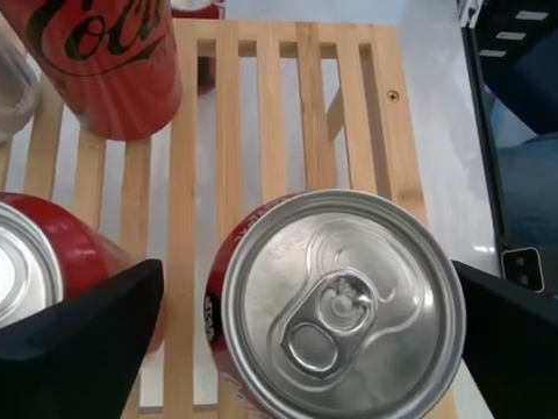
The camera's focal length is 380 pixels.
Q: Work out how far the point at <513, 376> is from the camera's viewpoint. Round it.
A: 8 cm
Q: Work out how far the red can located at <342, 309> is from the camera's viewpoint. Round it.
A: 8 cm
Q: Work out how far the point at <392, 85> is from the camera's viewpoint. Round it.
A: 26 cm
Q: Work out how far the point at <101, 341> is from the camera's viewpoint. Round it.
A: 7 cm
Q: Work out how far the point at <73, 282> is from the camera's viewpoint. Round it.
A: 8 cm
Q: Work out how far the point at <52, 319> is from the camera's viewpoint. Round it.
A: 7 cm
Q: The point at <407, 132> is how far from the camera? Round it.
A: 25 cm
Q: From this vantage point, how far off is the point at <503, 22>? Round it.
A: 64 cm
